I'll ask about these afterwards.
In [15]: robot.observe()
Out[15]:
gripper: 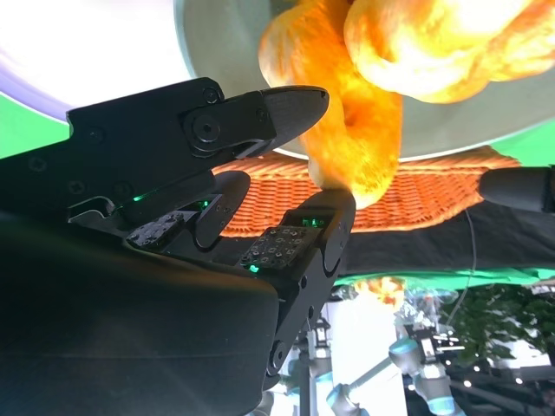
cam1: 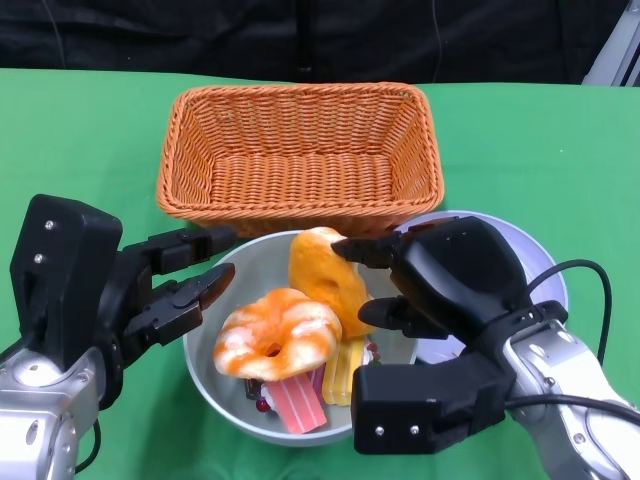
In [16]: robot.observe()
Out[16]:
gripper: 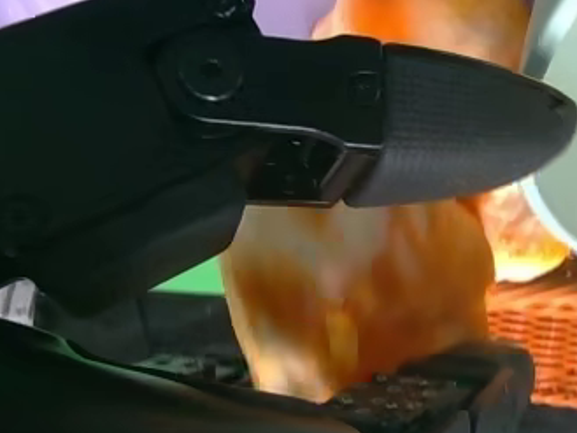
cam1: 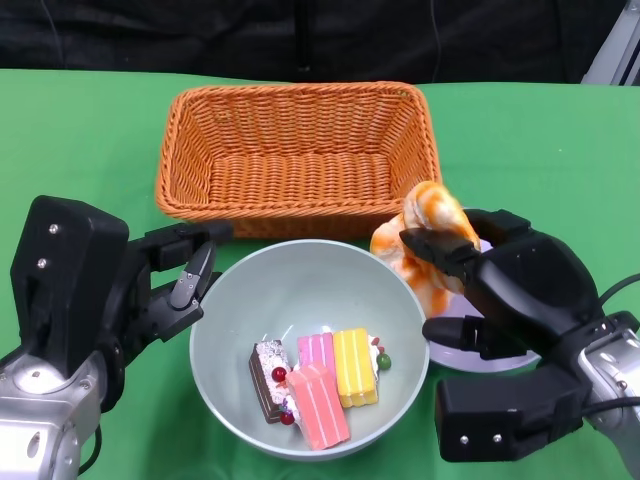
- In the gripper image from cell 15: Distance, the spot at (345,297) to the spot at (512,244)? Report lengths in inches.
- about 18.6 inches
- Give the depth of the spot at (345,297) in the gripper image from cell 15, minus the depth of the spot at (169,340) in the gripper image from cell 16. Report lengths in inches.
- 6.3 inches
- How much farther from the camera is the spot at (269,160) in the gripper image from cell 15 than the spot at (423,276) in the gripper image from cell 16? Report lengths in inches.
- 5.1 inches
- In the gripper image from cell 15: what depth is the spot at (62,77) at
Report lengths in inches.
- about 10.0 inches
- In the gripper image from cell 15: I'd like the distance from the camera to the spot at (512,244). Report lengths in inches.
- about 34.7 inches
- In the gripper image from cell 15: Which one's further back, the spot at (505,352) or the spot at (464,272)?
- the spot at (505,352)
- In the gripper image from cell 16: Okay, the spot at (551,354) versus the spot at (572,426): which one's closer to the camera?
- the spot at (551,354)
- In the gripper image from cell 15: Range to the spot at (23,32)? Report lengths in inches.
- about 8.3 inches
